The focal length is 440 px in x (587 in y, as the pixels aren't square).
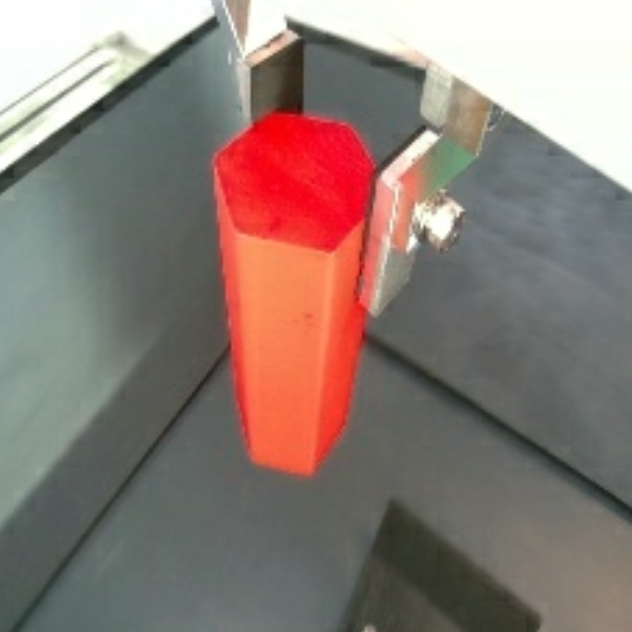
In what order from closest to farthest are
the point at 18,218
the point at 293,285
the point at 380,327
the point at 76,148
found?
the point at 293,285
the point at 18,218
the point at 76,148
the point at 380,327

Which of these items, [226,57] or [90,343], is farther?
[226,57]

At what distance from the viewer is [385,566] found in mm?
359

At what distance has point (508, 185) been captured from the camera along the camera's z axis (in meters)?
0.419

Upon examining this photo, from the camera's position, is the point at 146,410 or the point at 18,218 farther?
the point at 146,410

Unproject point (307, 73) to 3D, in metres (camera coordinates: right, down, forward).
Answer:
(-0.010, -0.207, 0.494)

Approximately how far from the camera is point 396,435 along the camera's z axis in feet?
1.388

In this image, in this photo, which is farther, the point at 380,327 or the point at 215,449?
the point at 380,327

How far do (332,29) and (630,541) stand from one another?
52.6cm

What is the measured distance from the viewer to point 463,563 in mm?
333

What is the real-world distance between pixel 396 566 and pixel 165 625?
0.189m

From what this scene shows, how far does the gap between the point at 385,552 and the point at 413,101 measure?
1.066ft

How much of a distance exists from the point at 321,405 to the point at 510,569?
296 millimetres

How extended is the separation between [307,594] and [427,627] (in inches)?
3.72

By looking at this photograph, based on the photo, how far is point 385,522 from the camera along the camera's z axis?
0.357m

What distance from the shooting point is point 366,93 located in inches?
18.34

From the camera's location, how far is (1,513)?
329 mm

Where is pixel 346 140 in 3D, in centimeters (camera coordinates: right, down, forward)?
(1.0, -4.1, 13.8)

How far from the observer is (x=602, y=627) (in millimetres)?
346

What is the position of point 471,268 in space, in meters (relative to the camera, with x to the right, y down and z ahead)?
(0.151, -0.034, 0.430)

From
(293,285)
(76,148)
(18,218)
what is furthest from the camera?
(76,148)

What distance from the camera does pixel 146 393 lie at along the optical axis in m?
0.405

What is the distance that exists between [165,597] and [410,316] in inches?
11.73
